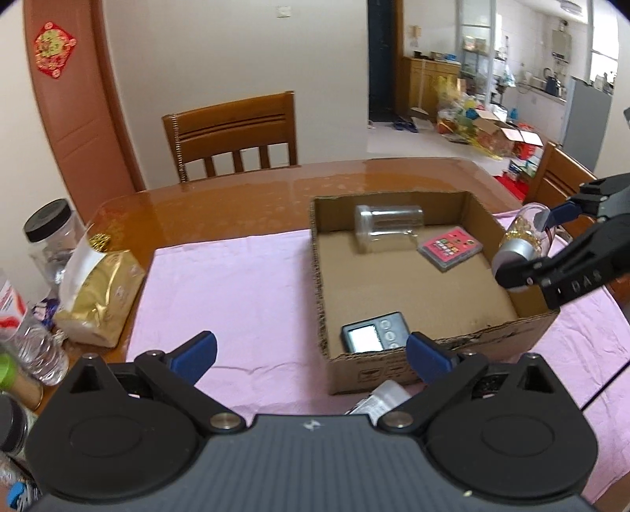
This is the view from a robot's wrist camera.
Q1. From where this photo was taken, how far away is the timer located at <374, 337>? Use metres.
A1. Around 0.286 metres.

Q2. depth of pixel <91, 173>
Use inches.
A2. That's 53.1 inches.

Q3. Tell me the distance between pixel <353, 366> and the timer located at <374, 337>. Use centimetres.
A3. I get 7.0 centimetres.

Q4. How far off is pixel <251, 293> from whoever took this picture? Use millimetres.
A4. Its depth is about 366 millimetres.

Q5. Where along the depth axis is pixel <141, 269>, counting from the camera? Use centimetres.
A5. 38.8 centimetres.

